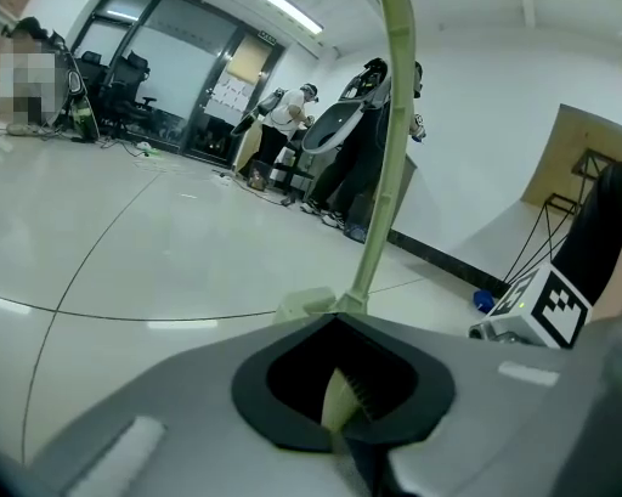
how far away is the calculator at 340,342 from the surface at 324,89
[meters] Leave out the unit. can't see any calculator
Find the distance between the handle at 394,139 and the camera. [meters] Leave out the unit. 0.11
